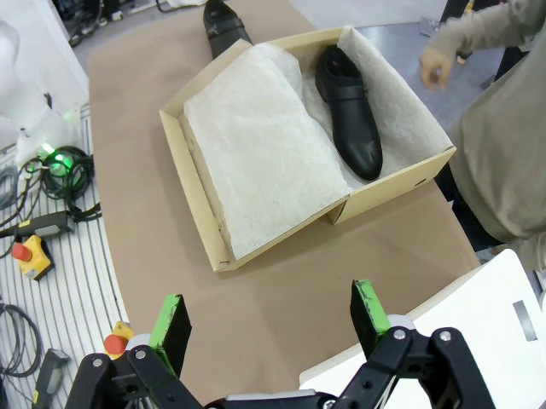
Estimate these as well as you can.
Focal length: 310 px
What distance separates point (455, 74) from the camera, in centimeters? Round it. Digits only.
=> 196
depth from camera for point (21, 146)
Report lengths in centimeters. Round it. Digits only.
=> 60
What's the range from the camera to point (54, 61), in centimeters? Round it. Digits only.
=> 67
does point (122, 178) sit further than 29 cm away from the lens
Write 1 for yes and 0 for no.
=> 1
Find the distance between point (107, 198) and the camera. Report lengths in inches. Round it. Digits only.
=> 20
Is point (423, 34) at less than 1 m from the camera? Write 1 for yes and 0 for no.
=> 0
